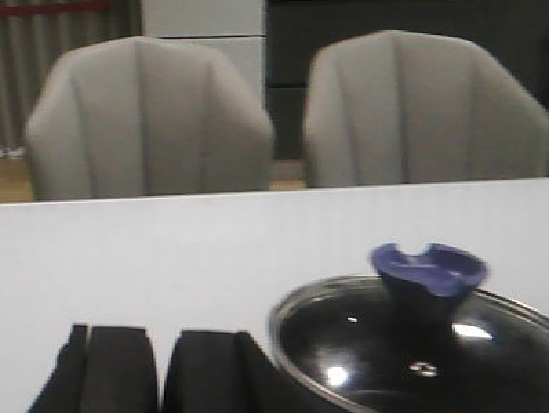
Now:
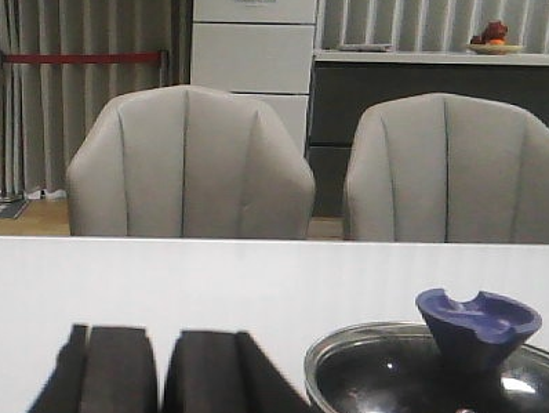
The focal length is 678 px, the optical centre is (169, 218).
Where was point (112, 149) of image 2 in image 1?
[68, 107]
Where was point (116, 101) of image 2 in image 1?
[67, 57]
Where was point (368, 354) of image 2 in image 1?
[329, 309]
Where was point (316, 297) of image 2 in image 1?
[280, 248]
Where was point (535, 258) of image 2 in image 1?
[488, 193]
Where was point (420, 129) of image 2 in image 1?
[373, 68]
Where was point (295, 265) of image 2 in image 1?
[259, 217]
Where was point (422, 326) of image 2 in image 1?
[379, 279]
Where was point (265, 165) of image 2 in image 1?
[224, 114]
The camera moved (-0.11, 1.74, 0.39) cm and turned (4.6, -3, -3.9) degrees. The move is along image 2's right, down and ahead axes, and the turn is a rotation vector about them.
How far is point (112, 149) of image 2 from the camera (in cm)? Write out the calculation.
Match in image 1: (68, 107)
Lens distortion: small
With the camera's turn undone = (68, 107) rotated by (-4.6, 3, 3.9) degrees = (111, 157)
Parallax in y = 157 − 149 = 8 px, too small to triangulate
Depth ≈ 129.0 cm
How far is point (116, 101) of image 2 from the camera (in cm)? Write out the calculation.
Match in image 1: (67, 57)
Lens distortion: small
With the camera's turn undone = (67, 57) rotated by (-4.6, 3, 3.9) degrees = (113, 109)
Parallax in y = 109 − 101 = 8 px, too small to triangulate
Depth ≈ 134.2 cm
